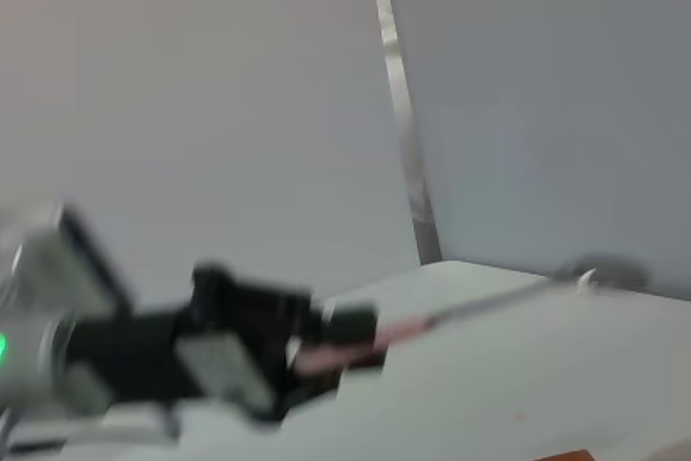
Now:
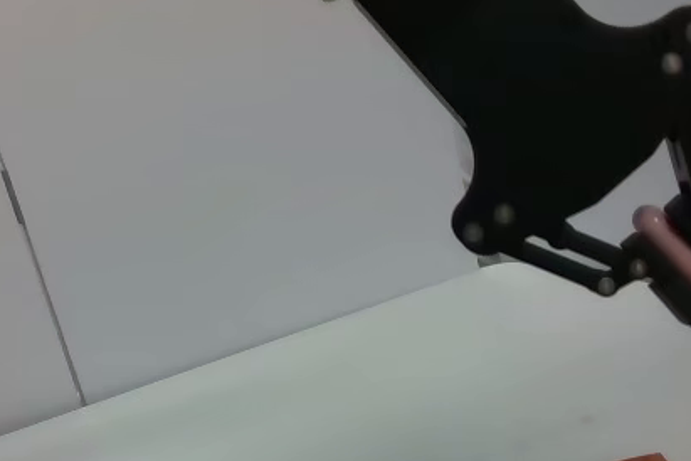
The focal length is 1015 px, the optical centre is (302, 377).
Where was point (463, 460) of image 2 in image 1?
[402, 456]
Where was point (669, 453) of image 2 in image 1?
[597, 450]
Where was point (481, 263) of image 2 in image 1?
[423, 260]
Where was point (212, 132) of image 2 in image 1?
[156, 126]
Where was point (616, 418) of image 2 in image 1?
[547, 415]
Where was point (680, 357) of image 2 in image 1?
[610, 356]
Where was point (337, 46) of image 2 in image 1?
[281, 43]
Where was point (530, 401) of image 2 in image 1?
[465, 398]
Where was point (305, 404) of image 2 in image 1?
hidden
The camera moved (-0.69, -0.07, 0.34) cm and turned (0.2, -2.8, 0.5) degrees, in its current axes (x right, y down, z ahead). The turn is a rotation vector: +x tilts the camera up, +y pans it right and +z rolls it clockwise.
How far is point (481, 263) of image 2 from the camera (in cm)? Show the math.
Match in image 1: (423, 260)
Lens distortion: small
Corrected for the turn = (423, 260) rotated by (-0.2, 2.8, -0.5) degrees = (473, 262)
Disparity in x = 473 - 481 = -8 px, too small to triangulate
Depth by eye: about 102.0 cm
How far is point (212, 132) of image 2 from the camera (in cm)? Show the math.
Match in image 1: (156, 126)
Lens distortion: small
Corrected for the turn = (156, 126) rotated by (-0.2, 2.8, -0.5) degrees = (204, 132)
Disparity in x = 204 - 212 = -8 px, too small to triangulate
Depth by eye: about 88.1 cm
